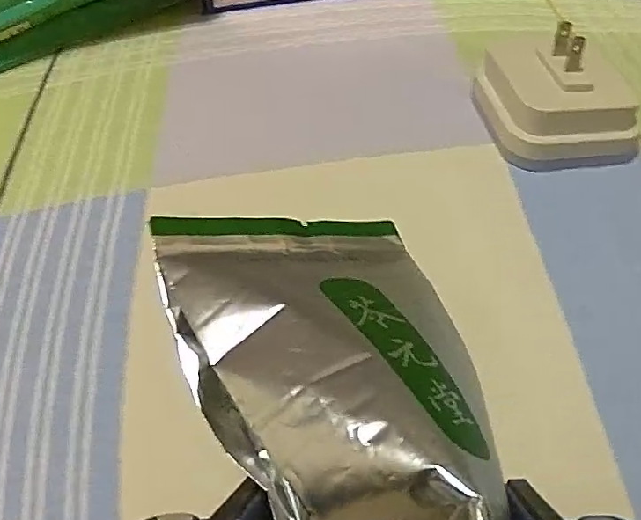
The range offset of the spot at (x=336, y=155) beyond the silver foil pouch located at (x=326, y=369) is 12.9 cm.
